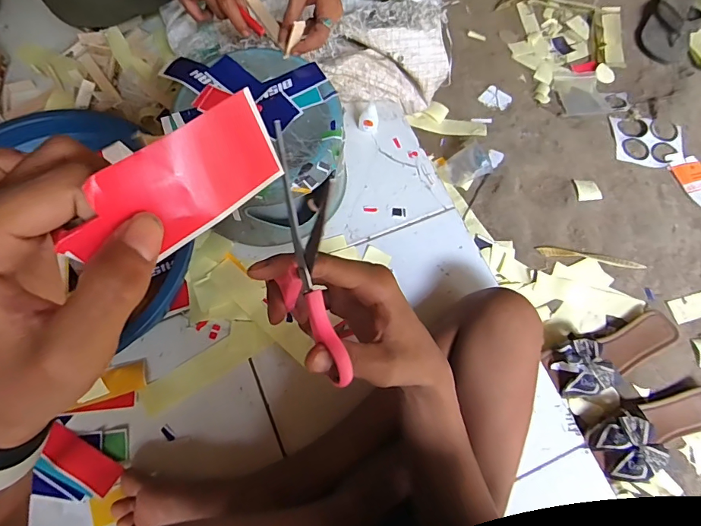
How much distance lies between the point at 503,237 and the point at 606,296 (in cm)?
20.9

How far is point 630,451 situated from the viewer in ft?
2.148

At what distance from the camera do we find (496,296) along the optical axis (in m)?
0.594

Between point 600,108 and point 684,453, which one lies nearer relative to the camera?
point 684,453

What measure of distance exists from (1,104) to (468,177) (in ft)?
2.757

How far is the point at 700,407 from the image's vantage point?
0.703 m

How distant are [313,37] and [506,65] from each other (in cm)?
62.1

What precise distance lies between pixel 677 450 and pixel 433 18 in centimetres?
83.2

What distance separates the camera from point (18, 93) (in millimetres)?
727

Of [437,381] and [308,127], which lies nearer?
[437,381]

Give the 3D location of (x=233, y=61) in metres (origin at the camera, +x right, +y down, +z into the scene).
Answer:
(-0.162, -0.278, 0.586)

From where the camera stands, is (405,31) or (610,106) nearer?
(405,31)

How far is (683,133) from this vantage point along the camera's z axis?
3.014 feet

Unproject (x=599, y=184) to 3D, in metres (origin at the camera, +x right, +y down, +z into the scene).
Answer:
(0.504, -0.159, 0.874)

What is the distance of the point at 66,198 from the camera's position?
154 millimetres

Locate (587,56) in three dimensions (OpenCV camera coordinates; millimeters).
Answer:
(577, -503, 1053)

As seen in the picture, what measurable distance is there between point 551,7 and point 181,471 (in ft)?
4.259

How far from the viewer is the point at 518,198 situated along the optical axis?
2.746 ft

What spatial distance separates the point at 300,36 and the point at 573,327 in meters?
0.656

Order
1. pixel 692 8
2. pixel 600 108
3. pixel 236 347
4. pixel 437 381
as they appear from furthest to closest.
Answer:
pixel 692 8, pixel 600 108, pixel 236 347, pixel 437 381

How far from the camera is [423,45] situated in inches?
30.38

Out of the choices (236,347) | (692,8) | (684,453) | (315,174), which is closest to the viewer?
(315,174)

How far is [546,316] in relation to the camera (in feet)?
2.544
